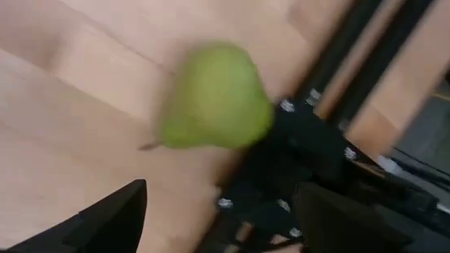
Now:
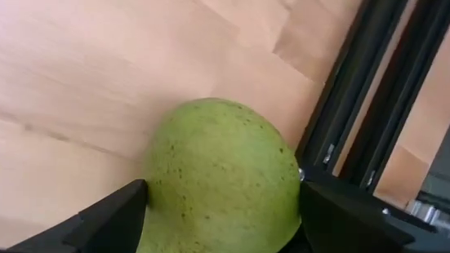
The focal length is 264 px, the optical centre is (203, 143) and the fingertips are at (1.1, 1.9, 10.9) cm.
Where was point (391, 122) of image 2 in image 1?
[366, 83]
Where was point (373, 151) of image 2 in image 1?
[347, 104]
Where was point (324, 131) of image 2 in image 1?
[313, 82]
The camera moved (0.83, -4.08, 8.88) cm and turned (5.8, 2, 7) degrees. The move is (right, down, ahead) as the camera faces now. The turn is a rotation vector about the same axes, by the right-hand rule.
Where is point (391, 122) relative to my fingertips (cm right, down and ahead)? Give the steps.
Match in image 1: (366, 83)
Lens distortion: small
Without the rotation = (366, 83) rotated by (-5.8, -2, -7) degrees = (344, 93)
Parallax in x = 344 - 391 = -47 px
Pixels from centre = 344 - 203 = 141 px
Depth = (focal length · move right - pixels from centre · move ahead) / parallax = (264 · 0.83 - 141 · 8.88) / (-47) = (219.12 - 1252.08) / (-47) = -1032.96 / (-47) = 22.0 cm
Right of the camera ≈ 15.9 cm
Down from the camera ≈ -1.8 cm
From the fingertips = (right, down, depth) - fingertips = (15.9, -1.8, 22.0) - (1.1, 1.9, 10.9) = (14.8, -3.7, 11.1) cm
If I closed now, would that point be between the fingertips? no
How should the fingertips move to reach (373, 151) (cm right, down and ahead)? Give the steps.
Match in image 1: (347, 104)
Lens distortion: small
Without the rotation = (347, 104) rotated by (-5.8, -2, -7) degrees = (330, 115)
Parallax in x = 330 - 373 = -43 px
Pixels from centre = 330 - 203 = 127 px
Depth = (focal length · move right - pixels from centre · move ahead) / parallax = (264 · 0.83 - 127 · 8.88) / (-43) = (219.12 - 1127.76) / (-43) = -908.64 / (-43) = 21.1 cm
Right of the camera ≈ 13.7 cm
Down from the camera ≈ 0.6 cm
From the fingertips = (right, down, depth) - fingertips = (13.7, 0.6, 21.1) - (1.1, 1.9, 10.9) = (12.6, -1.3, 10.2) cm
If I closed now, would that point be between the fingertips? no
